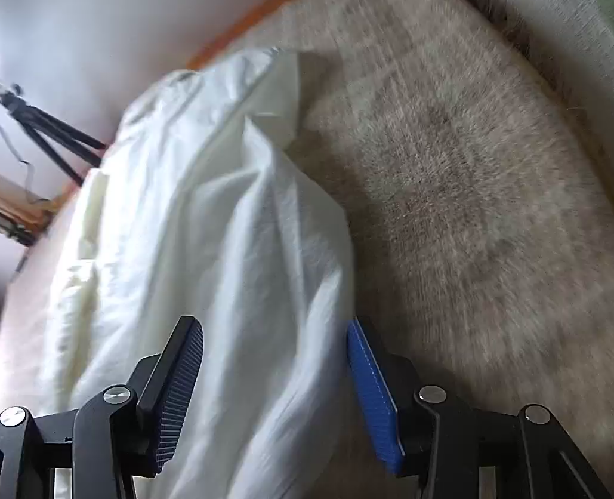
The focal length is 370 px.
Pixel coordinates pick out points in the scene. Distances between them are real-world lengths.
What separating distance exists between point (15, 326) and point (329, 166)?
0.728 m

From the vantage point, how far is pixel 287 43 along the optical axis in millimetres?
266

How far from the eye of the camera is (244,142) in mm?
178

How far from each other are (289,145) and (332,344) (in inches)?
5.18

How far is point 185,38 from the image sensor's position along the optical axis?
403 mm

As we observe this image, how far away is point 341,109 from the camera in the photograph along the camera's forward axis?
0.637 feet

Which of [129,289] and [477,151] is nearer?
[477,151]

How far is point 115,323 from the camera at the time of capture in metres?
0.251

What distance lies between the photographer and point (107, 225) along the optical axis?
341mm

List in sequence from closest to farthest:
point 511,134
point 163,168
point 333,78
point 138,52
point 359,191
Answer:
point 511,134 < point 359,191 < point 333,78 < point 163,168 < point 138,52

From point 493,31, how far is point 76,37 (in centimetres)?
50.1

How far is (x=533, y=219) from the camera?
0.360 feet

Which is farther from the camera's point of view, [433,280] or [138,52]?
[138,52]

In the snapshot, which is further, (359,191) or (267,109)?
(267,109)

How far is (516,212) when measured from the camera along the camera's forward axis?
0.115 m

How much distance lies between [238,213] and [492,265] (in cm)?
10.4

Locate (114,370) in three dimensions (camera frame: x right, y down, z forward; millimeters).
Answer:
(-127, 84, 213)

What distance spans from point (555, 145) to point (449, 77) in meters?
0.068

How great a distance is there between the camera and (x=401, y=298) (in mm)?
133

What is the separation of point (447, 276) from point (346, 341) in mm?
43

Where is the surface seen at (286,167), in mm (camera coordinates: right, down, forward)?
(-8, -35, 153)

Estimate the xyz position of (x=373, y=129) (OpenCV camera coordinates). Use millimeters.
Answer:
(34, -59, 173)

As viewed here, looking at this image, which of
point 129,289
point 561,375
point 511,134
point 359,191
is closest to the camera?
point 561,375
